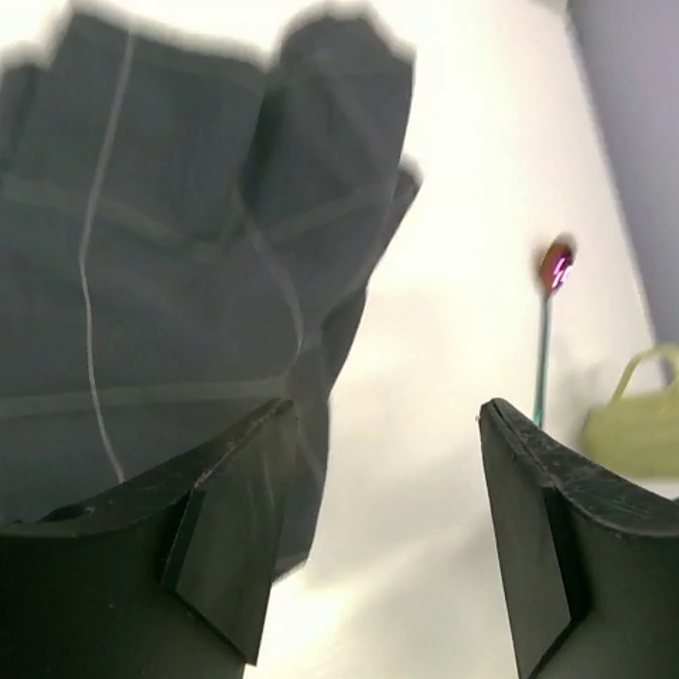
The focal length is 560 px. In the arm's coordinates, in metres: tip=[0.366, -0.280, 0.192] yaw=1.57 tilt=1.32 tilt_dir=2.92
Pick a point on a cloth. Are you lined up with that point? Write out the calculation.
Cloth: pixel (166, 283)
Spot straight below the gripper: (175, 469)
Offset right in the picture ~ -0.019 m
Offset up in the picture ~ 0.093 m
Picture right, in the arm's axes = (cos(yaw), sin(yaw)) = (cos(1.57), sin(1.57)) = (0.001, 1.000)
Picture up, in the arm's axes = (-sin(yaw), cos(yaw)) = (-1.000, 0.001)
Move = offset right * picture right + offset up * picture up = -0.019 * (0.001, 1.000) + 0.093 * (-1.000, 0.001) = (-0.093, -0.019) m
Goal = tip + move = (0.366, -0.280) + (-0.093, -0.019) = (0.273, -0.299) m
Distance to move = sqrt((-0.093)**2 + (-0.019)**2) = 0.095 m
Lined up (within 0.02 m)? 0.095 >= 0.02, so no
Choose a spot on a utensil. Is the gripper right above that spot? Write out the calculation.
Utensil: pixel (548, 331)
Spot straight below the gripper: (175, 469)
Offset right in the picture ~ 0.317 m
Offset up in the picture ~ 0.150 m
Picture right, in the arm's axes = (cos(yaw), sin(yaw)) = (cos(1.57), sin(1.57)) = (0.001, 1.000)
Picture up, in the arm's axes = (-sin(yaw), cos(yaw)) = (-1.000, 0.001)
Move = offset right * picture right + offset up * picture up = 0.317 * (0.001, 1.000) + 0.150 * (-1.000, 0.001) = (-0.150, 0.317) m
Goal = tip + move = (0.366, -0.280) + (-0.150, 0.317) = (0.216, 0.037) m
Distance to move = sqrt((-0.150)**2 + 0.317**2) = 0.351 m
Lined up (within 0.02 m)? 0.351 >= 0.02, so no
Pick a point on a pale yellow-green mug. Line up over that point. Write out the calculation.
Pale yellow-green mug: pixel (661, 419)
Spot straight below the gripper: (175, 469)
Offset right in the picture ~ 0.359 m
Offset up in the picture ~ 0.061 m
Picture right, in the arm's axes = (cos(yaw), sin(yaw)) = (cos(1.57), sin(1.57)) = (0.001, 1.000)
Picture up, in the arm's axes = (-sin(yaw), cos(yaw)) = (-1.000, 0.001)
Move = offset right * picture right + offset up * picture up = 0.359 * (0.001, 1.000) + 0.061 * (-1.000, 0.001) = (-0.061, 0.359) m
Goal = tip + move = (0.366, -0.280) + (-0.061, 0.359) = (0.305, 0.079) m
Distance to move = sqrt((-0.061)**2 + 0.359**2) = 0.364 m
Already lined up (within 0.02 m)? 0.364 >= 0.02, so no
